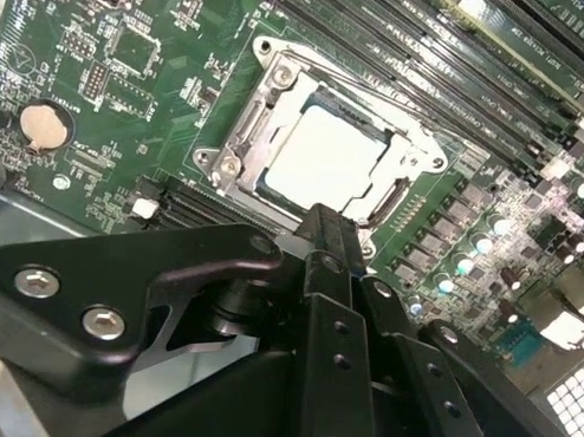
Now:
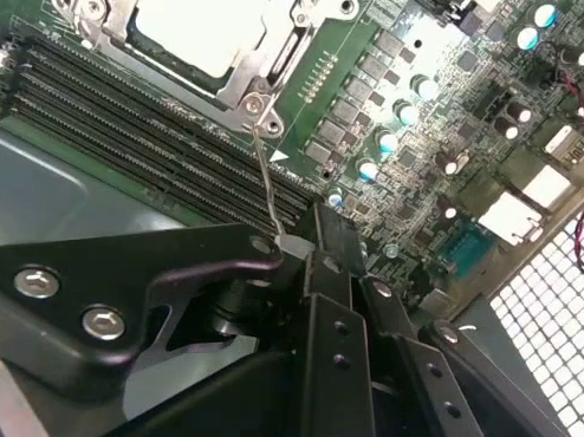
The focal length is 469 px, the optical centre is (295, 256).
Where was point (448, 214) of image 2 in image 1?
[510, 319]
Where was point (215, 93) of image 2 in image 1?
hidden
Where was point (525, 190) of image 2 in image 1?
[581, 310]
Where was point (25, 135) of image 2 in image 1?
hidden
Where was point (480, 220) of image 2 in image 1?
[542, 332]
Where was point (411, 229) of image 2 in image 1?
[475, 326]
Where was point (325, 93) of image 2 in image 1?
[413, 225]
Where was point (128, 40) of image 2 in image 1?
[256, 190]
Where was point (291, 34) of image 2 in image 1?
[392, 185]
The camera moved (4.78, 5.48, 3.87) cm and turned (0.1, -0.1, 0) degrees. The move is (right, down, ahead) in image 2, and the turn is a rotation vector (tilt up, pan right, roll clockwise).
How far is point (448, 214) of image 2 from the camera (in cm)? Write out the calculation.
In image 1: (510, 319)
Lens distortion: small
With the camera's turn undone = (510, 319) rotated by (-0.1, 0.1, 0) degrees = (511, 320)
Parallax in y = 320 - 214 = 106 px
Pixels from centre = 320 - 256 = 64 px
Depth = (focal length × move down - pixels from centre × move ahead) / parallax = (469 × 5.48 - 64 × 3.87) / 106 = (2570.12 - 247.68) / 106 = 2322.44 / 106 = 21.9 cm
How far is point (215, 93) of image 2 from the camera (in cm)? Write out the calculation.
In image 1: hidden, so can't triangulate
Depth by eye ≈ 19.5 cm
